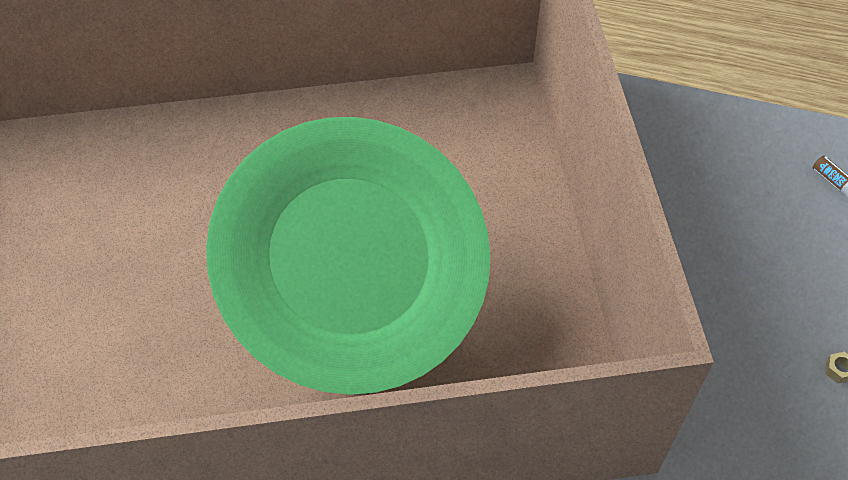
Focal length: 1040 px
> Tell me: the surface at (99, 174) or the plate at (348, 255), which is nearer the camera?
The plate at (348, 255)
> What is the depth value of the nut at (834, 370) (cm)? Roughly is fine.
76 centimetres
> Is the surface at (53, 100) further away from the camera than the surface at (337, 226)?
Yes
> The surface at (293, 147) is it farther from camera than the surface at (553, 144)?
No
> quick q: the surface at (619, 65) under 120 centimetres from the cam?
No
> Tell me how far into the scene the surface at (416, 62) sits, measured from the camera. Use cm. Roughly is fine.
91 centimetres
